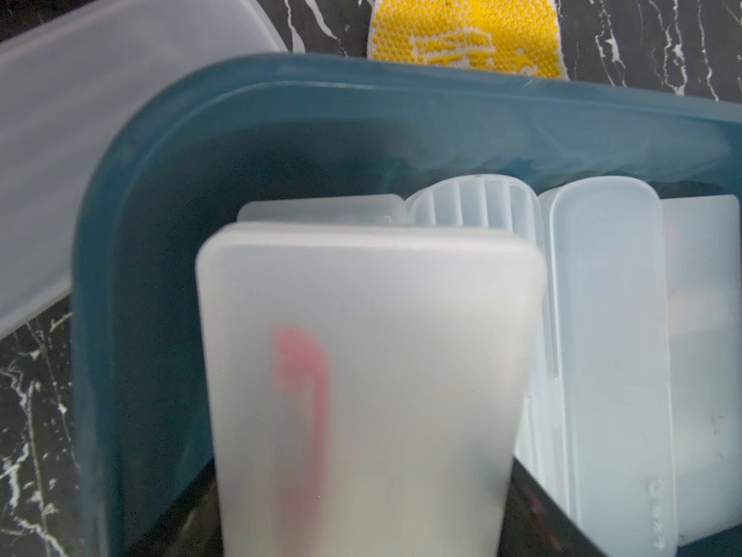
Measure how far the teal storage box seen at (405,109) is from the gripper's fingertips.
A) 5.3 cm
B) 9.8 cm
C) 2.8 cm
=> B) 9.8 cm
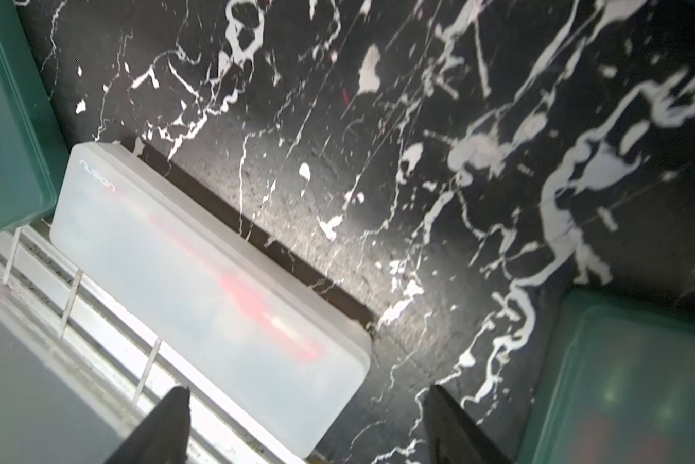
Measure how far the frosted case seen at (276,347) is from the gripper's fingertips.
A) 8.1 cm
B) 13.7 cm
C) 23.1 cm
=> A) 8.1 cm
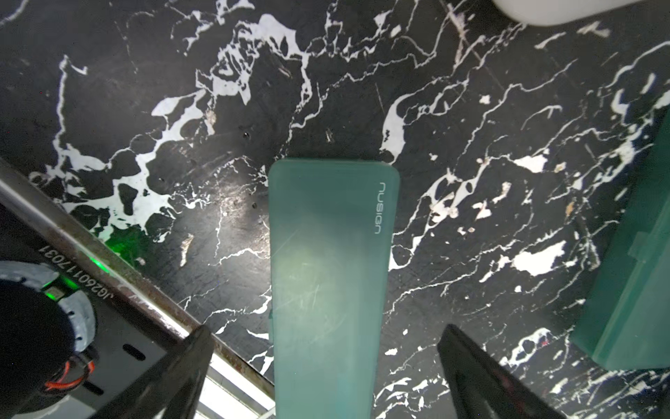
Measure how far the green case seen at (333,199) is from the gripper's fingertips.
A) 5.8 cm
B) 2.9 cm
=> A) 5.8 cm
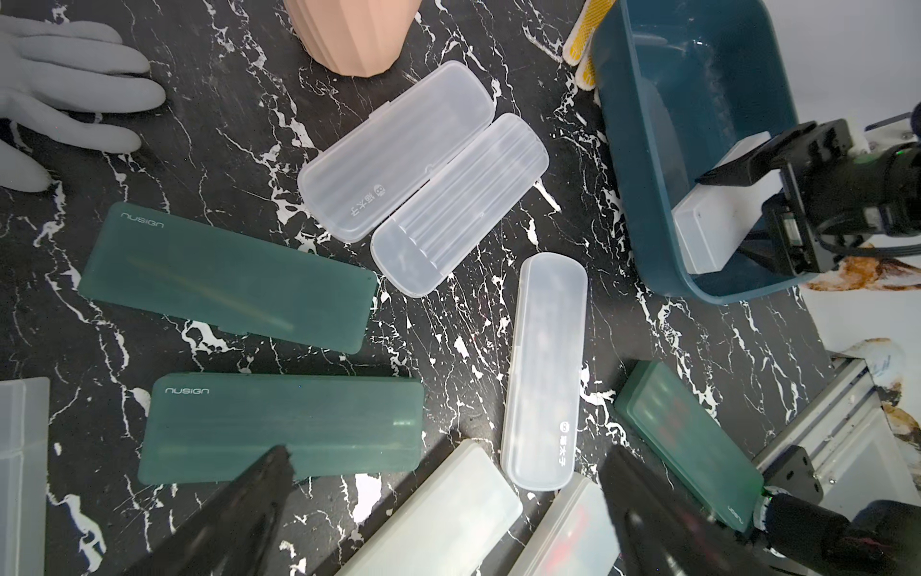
Measure how far the grey glove is from the gripper's fingertips.
A) 87.0 cm
B) 37.5 cm
C) 57.1 cm
=> B) 37.5 cm
